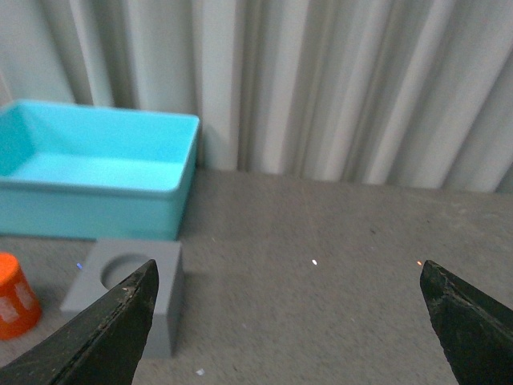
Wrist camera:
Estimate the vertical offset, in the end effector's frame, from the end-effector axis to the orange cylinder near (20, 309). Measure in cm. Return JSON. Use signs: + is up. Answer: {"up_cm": -18.5}
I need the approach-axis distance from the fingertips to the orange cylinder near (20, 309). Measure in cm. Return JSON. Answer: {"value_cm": 13.9}
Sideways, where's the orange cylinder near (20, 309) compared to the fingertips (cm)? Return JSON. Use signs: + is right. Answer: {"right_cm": -24.4}
